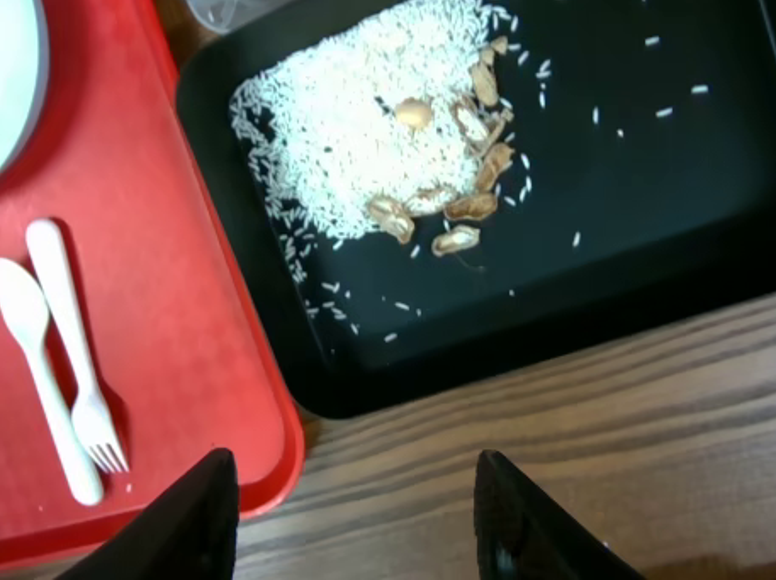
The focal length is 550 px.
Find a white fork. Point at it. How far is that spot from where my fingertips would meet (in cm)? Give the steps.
Where the fingertips would meet: at (353, 475), depth ≈ 9.5 cm
White fork: at (94, 426), depth ≈ 32.7 cm
Forward = object depth - fingertip depth = 32.7 - 9.5 = 23.2 cm
Right of the fingertips ≈ -15.5 cm
Down from the fingertips ≈ 5.7 cm
Total distance = √(forward² + right² + down²) = √(23.2² + (-15.5)² + 5.7²) = 28.5 cm
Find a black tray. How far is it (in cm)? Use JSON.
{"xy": [727, 206], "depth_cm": 25.5}
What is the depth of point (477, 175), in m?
0.269
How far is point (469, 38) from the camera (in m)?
0.260
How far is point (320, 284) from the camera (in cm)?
29.6
